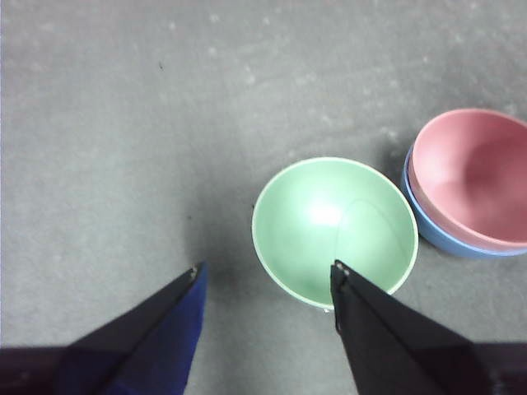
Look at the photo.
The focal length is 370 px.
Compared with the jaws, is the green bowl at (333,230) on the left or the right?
Right
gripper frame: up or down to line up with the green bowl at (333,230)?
Down
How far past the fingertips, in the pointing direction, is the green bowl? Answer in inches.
10.2 inches
